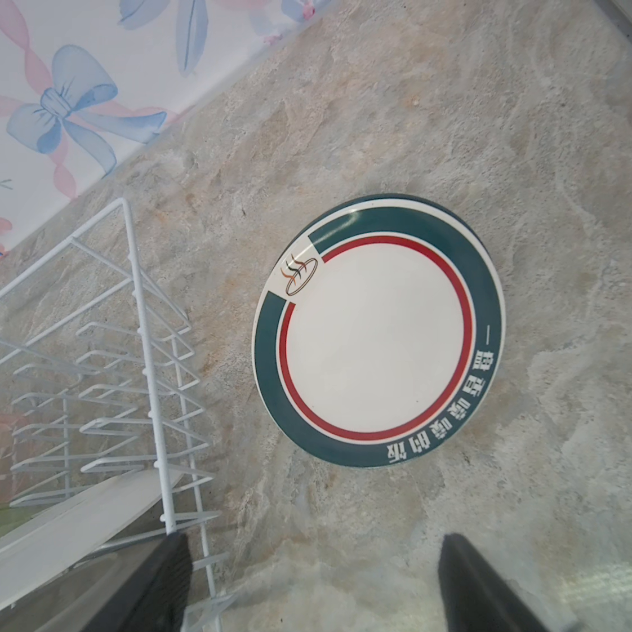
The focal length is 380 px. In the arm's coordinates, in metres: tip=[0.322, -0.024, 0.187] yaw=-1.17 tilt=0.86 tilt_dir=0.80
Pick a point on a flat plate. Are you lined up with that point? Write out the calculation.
Flat plate: at (378, 334)
Spot straight below the gripper: (421, 498)
Offset right in the image ≈ -0.019 m
Offset up in the image ≈ 0.104 m
Image right, in the arm's axes = (cos(yaw), sin(yaw)) = (cos(-1.17), sin(-1.17)) = (0.390, -0.921)
Image up, in the arm's axes = (-sin(yaw), cos(yaw)) = (0.921, 0.390)
Move = offset right * image right + offset up * image up = -0.019 * (0.390, -0.921) + 0.104 * (0.921, 0.390) = (0.088, 0.058) m
Target = tip + move = (0.322, -0.024) + (0.088, 0.058) = (0.410, 0.034) m
Length of the move = sqrt(0.088^2 + 0.058^2) = 0.105 m
Lined up (within 0.02 m)? 0.105 >= 0.02, so no
